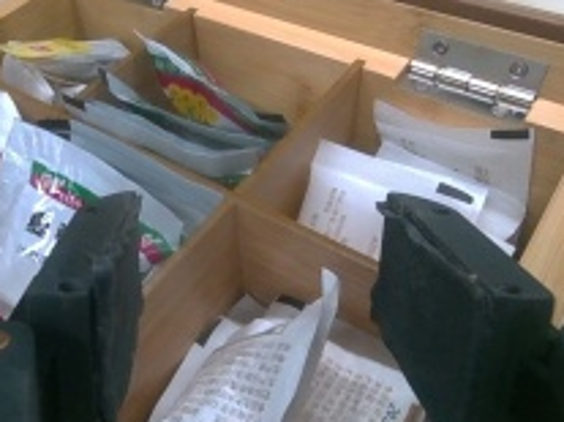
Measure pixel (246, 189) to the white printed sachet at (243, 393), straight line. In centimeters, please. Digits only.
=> 5.5
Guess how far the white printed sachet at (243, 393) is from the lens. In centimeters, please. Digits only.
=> 12.7
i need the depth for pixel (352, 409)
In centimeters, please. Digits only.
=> 14.8
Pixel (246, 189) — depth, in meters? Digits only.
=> 0.159
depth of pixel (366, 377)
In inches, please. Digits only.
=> 6.0
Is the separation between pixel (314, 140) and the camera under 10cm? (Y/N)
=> N
